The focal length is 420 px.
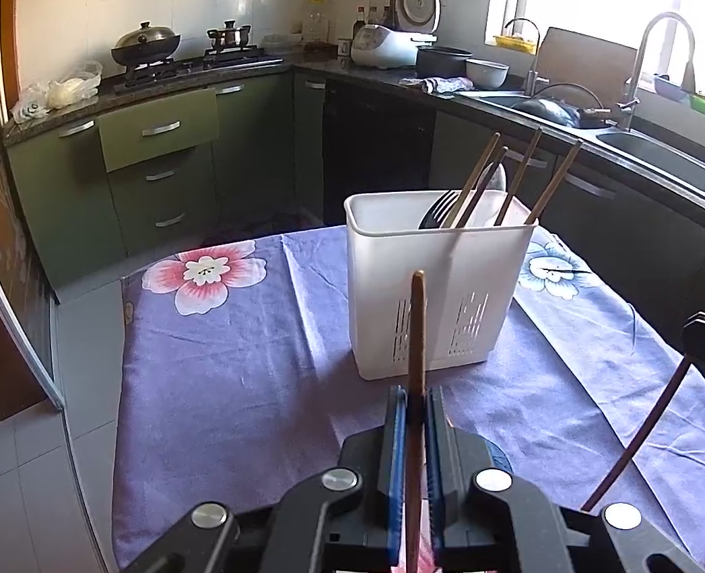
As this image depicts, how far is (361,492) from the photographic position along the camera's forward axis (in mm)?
78

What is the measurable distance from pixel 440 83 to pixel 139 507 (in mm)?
1229

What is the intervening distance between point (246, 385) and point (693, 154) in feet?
4.427

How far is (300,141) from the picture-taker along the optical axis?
1.817 m

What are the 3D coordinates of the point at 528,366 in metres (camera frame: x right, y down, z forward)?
(0.175, 0.081, 0.384)

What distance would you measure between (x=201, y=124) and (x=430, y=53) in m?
0.901

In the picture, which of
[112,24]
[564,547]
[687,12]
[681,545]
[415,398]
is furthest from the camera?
[112,24]

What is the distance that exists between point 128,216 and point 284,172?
769mm

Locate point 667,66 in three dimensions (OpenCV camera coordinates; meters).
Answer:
(1.010, -0.760, 0.934)

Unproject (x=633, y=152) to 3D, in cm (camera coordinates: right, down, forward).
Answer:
(82.0, -41.4, 98.2)

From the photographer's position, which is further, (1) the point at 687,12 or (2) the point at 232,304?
(1) the point at 687,12

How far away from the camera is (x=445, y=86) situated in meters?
1.121

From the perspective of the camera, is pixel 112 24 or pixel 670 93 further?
pixel 112 24

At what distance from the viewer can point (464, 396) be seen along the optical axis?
1.179 feet

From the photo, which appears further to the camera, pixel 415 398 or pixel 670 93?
pixel 670 93

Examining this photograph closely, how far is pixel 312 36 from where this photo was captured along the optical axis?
2.075 meters

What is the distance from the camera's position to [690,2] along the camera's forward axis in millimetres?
774

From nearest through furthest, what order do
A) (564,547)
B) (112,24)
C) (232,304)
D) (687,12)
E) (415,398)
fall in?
(564,547) → (415,398) → (232,304) → (687,12) → (112,24)

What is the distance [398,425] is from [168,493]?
0.274 meters

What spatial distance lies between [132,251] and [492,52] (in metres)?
1.763

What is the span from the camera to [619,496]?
0.260 m

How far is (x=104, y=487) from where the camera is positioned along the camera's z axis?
945 mm

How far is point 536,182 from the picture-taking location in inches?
35.67
